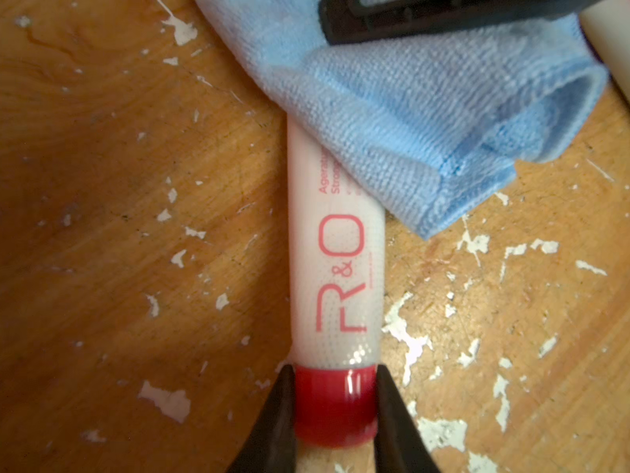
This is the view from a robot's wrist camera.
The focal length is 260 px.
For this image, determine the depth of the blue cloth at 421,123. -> 8.5 cm
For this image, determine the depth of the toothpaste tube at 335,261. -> 8.6 cm
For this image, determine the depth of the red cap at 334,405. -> 7.9 cm
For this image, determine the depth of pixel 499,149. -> 8.5 cm
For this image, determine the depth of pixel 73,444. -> 9.7 cm
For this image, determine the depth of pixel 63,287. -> 10.2 cm
